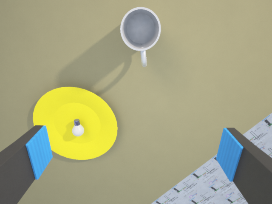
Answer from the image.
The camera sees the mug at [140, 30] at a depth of 37 centimeters.
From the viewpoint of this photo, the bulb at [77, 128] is 45 centimeters away.
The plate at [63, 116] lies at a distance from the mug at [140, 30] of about 29 centimeters.
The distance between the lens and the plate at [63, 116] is 46 centimeters.
